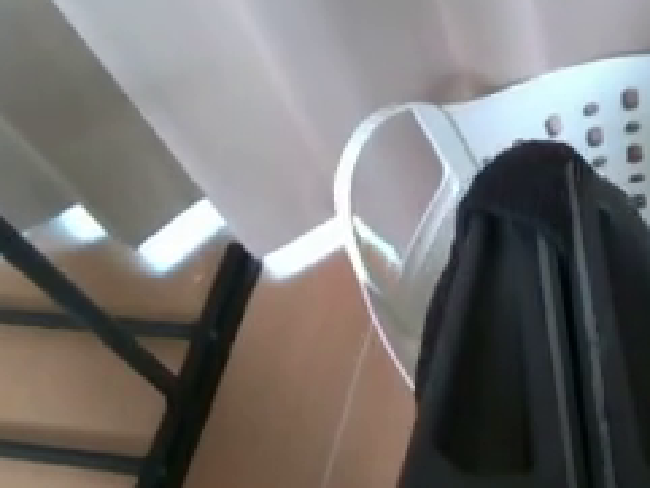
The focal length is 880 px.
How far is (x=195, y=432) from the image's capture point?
39.53 inches

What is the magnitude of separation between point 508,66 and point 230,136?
0.333 m

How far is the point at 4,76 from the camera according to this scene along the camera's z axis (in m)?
0.941

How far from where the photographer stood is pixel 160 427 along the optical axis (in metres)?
1.005

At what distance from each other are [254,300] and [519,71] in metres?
0.498

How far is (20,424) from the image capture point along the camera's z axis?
110.6cm

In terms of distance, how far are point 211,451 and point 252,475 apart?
0.060 m

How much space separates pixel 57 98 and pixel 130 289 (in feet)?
0.945

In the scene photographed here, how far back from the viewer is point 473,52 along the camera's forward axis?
2.392 ft

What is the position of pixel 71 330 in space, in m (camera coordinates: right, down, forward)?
(-0.302, 0.106, 1.164)

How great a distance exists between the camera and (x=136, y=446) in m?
1.032

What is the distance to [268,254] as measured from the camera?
1.087 m

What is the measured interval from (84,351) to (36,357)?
6.7cm

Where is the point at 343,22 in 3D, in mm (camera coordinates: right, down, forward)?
(19, -176, 708)

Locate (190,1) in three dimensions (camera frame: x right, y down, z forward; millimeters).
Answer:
(-113, -216, 816)

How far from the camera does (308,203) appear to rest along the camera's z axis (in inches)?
41.15

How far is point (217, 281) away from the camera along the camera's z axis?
1.092 meters
